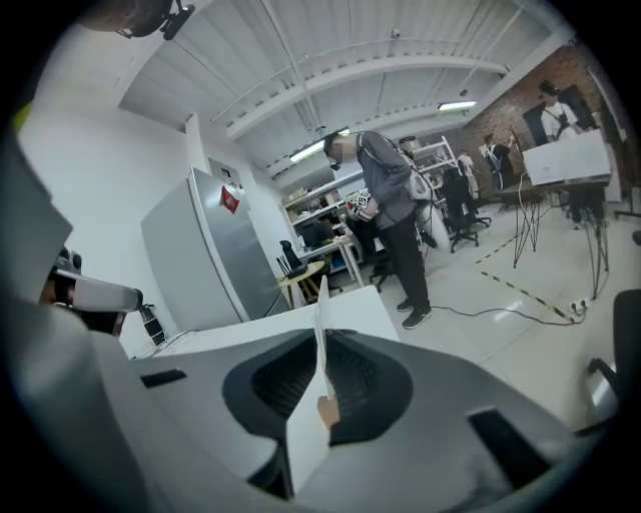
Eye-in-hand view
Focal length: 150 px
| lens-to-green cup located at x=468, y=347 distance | Not in this picture. |
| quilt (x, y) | Not found. |
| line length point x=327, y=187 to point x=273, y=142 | 1.40m. |
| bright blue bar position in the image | No bright blue bar in view. |
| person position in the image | x=393, y=215 |
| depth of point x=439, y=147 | 2.56m. |
